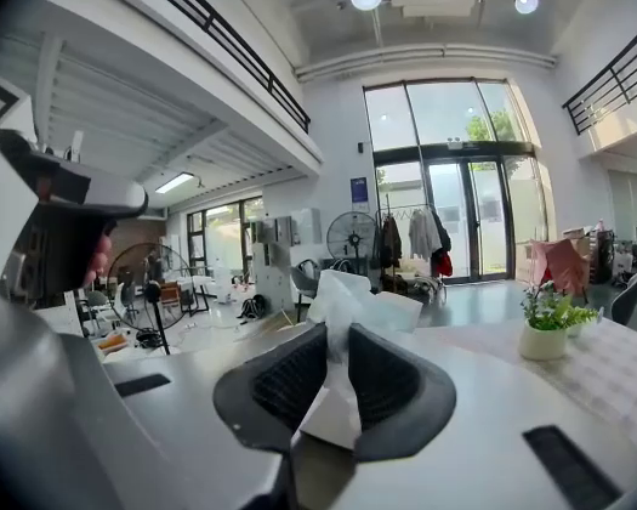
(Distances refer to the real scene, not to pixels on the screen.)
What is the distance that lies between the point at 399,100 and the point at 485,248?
3598 mm

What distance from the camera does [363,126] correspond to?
121.31 inches

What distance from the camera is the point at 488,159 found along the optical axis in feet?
8.022

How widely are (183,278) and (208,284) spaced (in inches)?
33.30

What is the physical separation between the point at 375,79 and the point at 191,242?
7035 millimetres

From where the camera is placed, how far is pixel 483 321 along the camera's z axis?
1662 millimetres

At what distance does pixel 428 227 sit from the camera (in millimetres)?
2591

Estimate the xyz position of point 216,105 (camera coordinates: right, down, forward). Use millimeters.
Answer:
(-1012, -1377, 1323)

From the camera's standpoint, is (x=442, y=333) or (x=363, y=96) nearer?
(x=442, y=333)

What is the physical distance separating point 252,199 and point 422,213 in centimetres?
389.6

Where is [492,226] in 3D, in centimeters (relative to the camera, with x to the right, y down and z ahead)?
(331.3, -48.5, 260.9)

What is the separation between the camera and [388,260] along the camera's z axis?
2938mm

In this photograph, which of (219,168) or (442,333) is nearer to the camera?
(442,333)

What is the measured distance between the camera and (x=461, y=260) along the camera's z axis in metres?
2.911

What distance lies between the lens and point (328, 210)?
3498 mm

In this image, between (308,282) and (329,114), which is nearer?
(308,282)

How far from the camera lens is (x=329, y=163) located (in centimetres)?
340.5

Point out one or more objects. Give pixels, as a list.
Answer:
- crumpled white tissue (354, 299)
